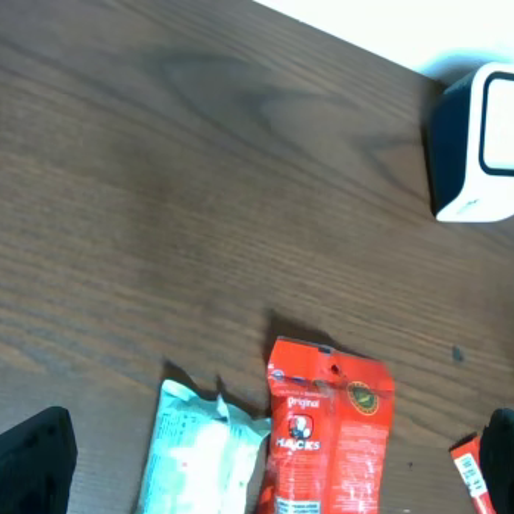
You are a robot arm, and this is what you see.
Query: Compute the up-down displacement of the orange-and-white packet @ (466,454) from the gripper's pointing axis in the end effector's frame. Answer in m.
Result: down 0.255
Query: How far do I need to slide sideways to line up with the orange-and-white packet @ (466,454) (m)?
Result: right 0.166
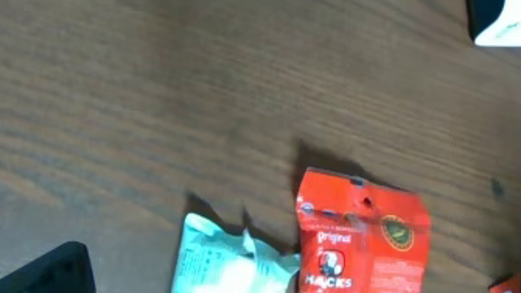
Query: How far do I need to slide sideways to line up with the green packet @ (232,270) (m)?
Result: left 0.045
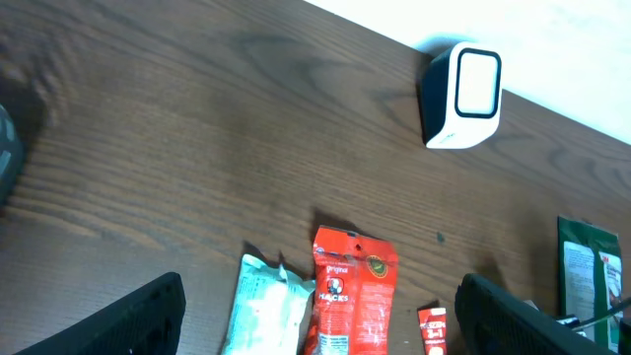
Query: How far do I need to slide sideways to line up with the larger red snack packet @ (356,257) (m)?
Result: right 0.043
